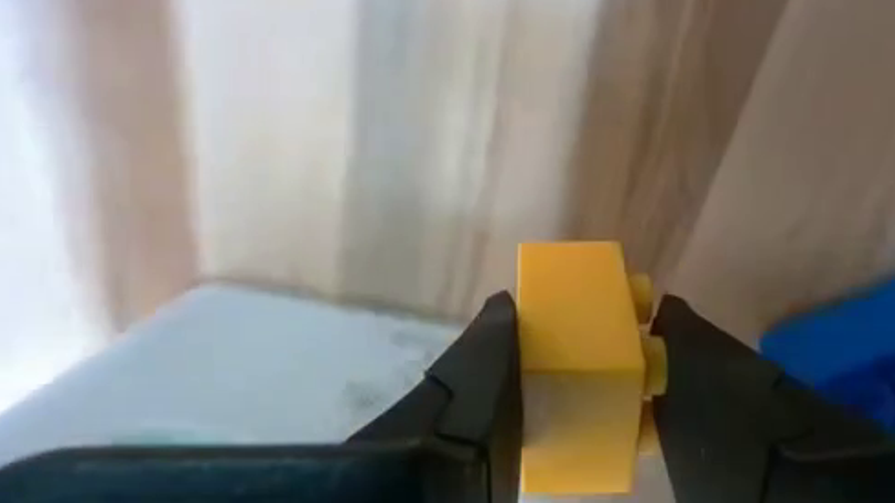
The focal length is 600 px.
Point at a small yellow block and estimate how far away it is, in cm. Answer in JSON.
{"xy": [581, 342], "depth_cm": 9.3}
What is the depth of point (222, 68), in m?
0.142
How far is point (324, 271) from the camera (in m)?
0.169
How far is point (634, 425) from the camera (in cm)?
9.4
